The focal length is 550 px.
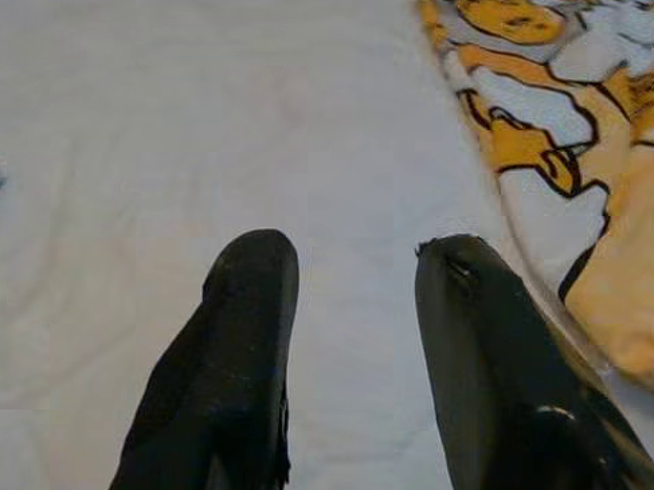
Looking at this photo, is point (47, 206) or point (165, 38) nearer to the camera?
point (47, 206)

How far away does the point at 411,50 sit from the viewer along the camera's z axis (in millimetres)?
520

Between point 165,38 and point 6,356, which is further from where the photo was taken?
point 165,38

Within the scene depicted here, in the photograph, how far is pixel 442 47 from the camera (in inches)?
20.29

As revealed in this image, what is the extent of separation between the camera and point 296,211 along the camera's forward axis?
0.36 metres

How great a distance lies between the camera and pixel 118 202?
367mm

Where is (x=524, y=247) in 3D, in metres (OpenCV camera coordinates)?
(0.119, 0.001, 0.332)

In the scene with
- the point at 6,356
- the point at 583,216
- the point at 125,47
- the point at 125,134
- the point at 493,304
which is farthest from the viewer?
the point at 125,47

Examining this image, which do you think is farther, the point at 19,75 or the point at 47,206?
the point at 19,75

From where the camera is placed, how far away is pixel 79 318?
30.4 cm

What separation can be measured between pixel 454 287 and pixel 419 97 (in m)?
0.40

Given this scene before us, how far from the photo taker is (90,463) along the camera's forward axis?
0.26m

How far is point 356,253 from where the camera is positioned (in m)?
0.34

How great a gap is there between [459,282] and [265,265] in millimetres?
29

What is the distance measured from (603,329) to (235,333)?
10.31 inches

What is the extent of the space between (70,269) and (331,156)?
193mm

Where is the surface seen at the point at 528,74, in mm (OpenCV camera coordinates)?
(177, -150, 474)

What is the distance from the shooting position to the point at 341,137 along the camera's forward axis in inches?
16.53

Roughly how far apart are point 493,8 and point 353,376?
45.9 centimetres

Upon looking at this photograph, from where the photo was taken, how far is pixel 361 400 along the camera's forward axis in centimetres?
28.0

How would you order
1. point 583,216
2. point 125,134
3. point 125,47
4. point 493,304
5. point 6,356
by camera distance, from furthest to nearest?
point 125,47, point 125,134, point 583,216, point 6,356, point 493,304

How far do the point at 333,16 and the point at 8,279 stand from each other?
1.372 ft

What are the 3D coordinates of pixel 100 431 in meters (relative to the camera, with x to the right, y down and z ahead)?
(-0.111, 0.091, 0.269)
